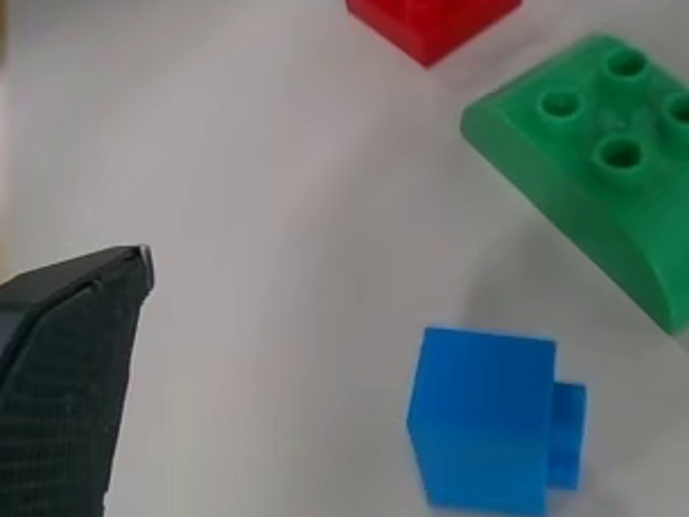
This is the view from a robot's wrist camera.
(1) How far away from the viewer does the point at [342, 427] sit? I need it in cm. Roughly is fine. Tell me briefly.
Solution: Around 17 centimetres.
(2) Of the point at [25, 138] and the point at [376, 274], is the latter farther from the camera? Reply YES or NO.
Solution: NO
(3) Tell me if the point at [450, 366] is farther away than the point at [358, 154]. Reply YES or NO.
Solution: NO
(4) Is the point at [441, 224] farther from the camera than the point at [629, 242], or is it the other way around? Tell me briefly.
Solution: Looks like the point at [441, 224].
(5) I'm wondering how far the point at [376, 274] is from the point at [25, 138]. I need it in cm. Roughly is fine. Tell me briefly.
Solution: 9 centimetres
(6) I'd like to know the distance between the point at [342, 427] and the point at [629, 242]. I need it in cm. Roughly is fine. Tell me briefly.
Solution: About 6 centimetres apart.
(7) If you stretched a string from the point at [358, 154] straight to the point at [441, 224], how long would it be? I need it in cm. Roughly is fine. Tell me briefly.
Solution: Best guess: 3 centimetres.
